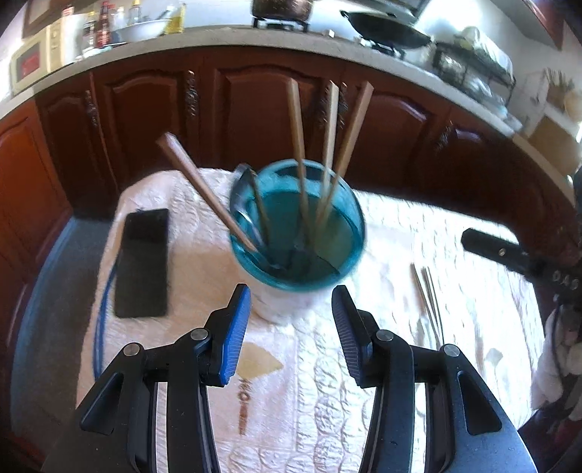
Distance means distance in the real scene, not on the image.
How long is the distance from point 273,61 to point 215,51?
6.44 inches

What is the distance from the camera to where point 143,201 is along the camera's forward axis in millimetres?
315

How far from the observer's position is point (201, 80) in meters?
0.511

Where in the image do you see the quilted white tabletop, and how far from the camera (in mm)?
(388,224), 354 mm

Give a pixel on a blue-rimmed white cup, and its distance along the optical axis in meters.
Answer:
(297, 224), 0.247 meters

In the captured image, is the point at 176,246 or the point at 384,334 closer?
the point at 384,334

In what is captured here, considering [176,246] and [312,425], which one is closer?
[312,425]

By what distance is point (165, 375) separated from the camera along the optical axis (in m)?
0.063

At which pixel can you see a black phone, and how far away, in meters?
(144,263), 0.261 meters

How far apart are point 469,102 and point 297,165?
0.770 m

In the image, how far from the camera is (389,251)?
0.348 metres

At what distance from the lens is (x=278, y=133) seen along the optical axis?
2.189ft

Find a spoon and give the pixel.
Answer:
[241, 192]

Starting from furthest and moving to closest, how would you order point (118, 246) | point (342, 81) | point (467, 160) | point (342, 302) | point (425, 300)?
1. point (467, 160)
2. point (342, 81)
3. point (425, 300)
4. point (118, 246)
5. point (342, 302)

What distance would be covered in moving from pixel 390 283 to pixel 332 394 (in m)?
0.180

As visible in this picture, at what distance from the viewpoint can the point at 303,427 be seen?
0.180 meters

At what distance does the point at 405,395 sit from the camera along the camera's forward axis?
4.9cm

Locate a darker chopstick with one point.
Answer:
[203, 186]

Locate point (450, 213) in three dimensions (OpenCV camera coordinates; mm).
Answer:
(311, -44, 378)

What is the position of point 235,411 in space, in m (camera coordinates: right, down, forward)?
(-0.056, 0.176, 0.182)

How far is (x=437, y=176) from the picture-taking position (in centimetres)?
78.2

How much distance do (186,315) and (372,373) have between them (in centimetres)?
23.4
